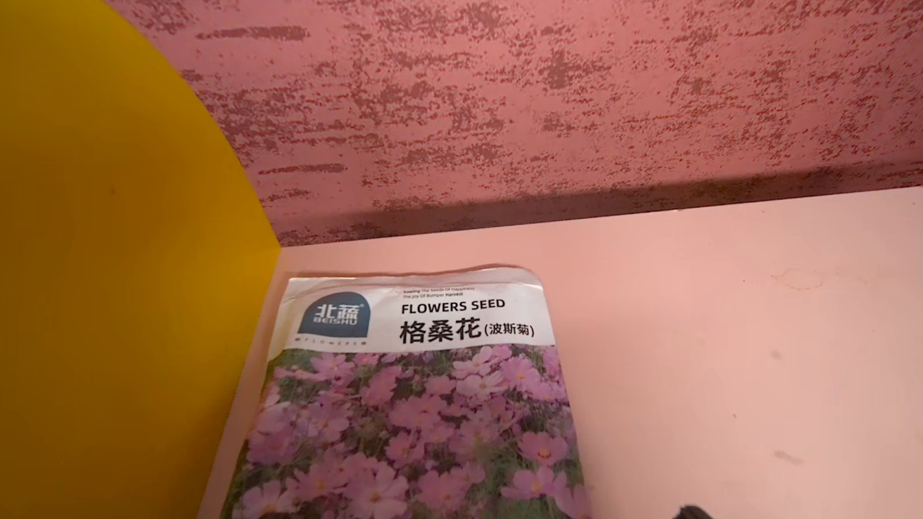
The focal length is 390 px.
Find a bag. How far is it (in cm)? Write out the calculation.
Location: (412, 448)
Edges: (233, 478), (578, 461)
Span in pixels = √((578 − 233)² + (478 − 461)²) = 345 px
Actual span ≈ 10.1 cm
Depth = focal length × actual span ÷ span in pixels = 390 × 10.1 ÷ 345 = 11.4 cm
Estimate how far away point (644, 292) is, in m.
0.170
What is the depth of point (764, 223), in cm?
20.3
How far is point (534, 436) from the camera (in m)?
0.126
